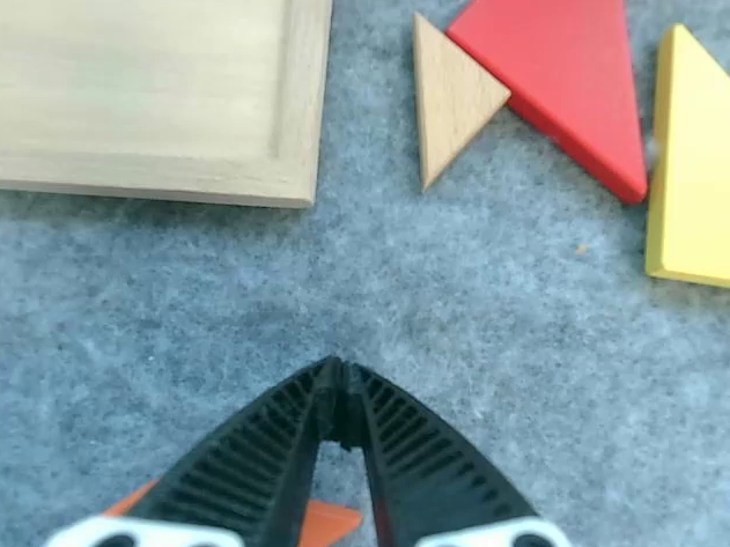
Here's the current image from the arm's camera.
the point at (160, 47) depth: 148 millimeters
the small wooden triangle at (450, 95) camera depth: 136 millimeters
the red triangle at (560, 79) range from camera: 135 millimeters
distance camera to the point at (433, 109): 135 millimeters
